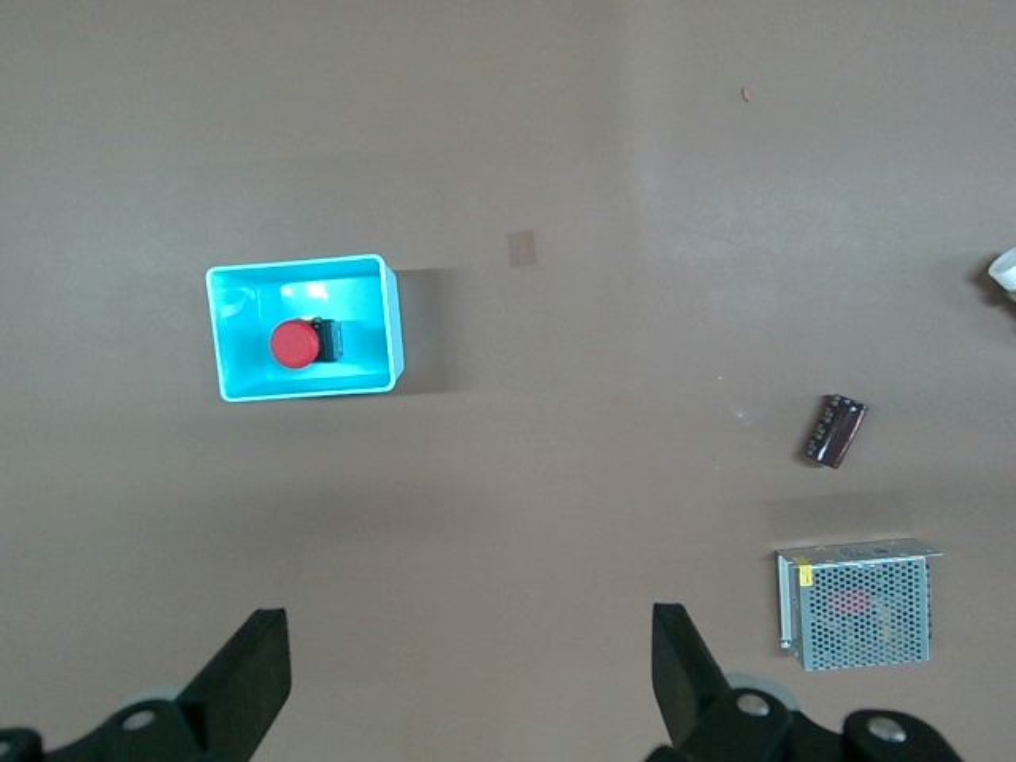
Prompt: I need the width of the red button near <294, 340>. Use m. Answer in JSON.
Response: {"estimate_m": 0.038}

